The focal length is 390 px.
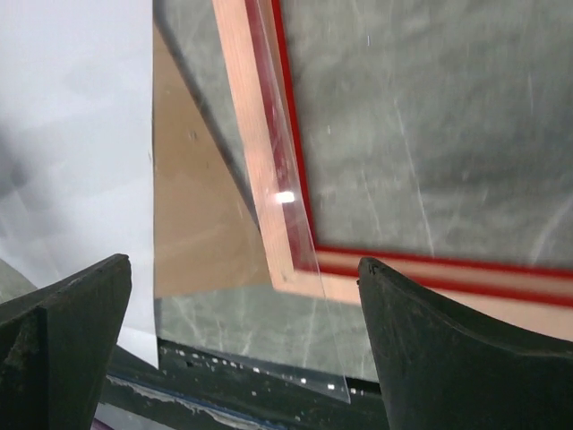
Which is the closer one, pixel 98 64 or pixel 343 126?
pixel 343 126

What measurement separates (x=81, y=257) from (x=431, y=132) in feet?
1.046

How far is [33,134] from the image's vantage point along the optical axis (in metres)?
0.296

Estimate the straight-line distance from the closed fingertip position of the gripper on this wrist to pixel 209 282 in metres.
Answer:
0.134

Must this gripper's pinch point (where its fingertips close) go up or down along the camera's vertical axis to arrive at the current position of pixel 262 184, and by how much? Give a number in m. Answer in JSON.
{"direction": "up", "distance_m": 0.033}

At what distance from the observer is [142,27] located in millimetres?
203

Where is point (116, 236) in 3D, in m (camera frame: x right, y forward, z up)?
(-0.138, 0.305, -0.018)

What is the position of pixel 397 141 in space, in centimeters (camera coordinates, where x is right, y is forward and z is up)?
(4.8, 17.3, 3.2)

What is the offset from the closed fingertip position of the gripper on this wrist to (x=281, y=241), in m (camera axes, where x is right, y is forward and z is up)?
(0.014, 0.055, 0.004)

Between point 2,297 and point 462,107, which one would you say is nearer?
point 462,107

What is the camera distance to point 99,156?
0.269 meters

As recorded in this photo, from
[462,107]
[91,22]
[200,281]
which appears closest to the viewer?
[462,107]

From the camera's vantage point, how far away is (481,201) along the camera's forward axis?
0.554ft

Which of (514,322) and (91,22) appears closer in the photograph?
(514,322)

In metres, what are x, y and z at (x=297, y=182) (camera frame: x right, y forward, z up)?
(0.005, 0.199, 0.017)

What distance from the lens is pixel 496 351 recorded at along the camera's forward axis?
0.065 m

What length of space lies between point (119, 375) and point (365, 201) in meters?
0.372

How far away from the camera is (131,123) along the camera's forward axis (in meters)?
0.240

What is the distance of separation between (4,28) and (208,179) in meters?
0.187

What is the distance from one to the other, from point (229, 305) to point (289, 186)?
0.120m

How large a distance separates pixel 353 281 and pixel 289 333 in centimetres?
8.8

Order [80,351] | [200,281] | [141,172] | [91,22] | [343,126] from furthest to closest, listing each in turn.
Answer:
1. [200,281]
2. [141,172]
3. [91,22]
4. [343,126]
5. [80,351]

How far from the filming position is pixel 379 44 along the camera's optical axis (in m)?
0.159

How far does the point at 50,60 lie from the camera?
0.247 meters

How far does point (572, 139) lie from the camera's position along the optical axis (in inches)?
5.73

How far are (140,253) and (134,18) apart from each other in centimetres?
17.0

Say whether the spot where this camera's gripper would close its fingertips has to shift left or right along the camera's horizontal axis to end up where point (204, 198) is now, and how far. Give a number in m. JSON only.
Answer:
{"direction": "left", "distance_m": 0.035}
